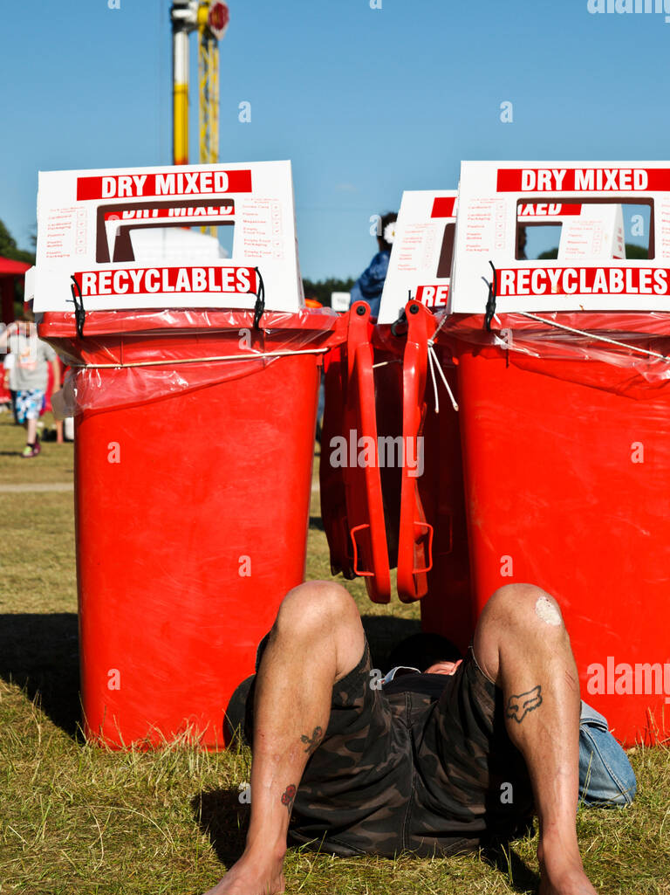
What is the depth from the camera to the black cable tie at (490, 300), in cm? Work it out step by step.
Opposite edges: (489, 263), (491, 331)
Physical span across the view ≈ 18.5 cm
Apparent span = √((491 − 489)² + (331 − 263)²) = 68 px
Focal length ≈ 1090 px
Distance = focal length × physical span ÷ apparent span = 1090 × 18.5 ÷ 68 = 296.5 cm
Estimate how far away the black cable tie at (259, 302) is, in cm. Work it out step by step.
Opposite edges: (257, 266), (256, 329)
Physical span across the view ≈ 17.4 cm
Apparent span = √((257 − 256)² + (329 − 266)²) = 63 px
Distance = focal length × physical span ÷ apparent span = 1090 × 17.4 ÷ 63 = 301.0 cm
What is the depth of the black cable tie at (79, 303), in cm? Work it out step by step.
Opposite edges: (75, 275), (82, 337)
Physical span across the view ≈ 17.1 cm
Apparent span = √((82 − 75)² + (337 − 275)²) = 62 px
Distance = focal length × physical span ÷ apparent span = 1090 × 17.1 ÷ 62 = 300.6 cm
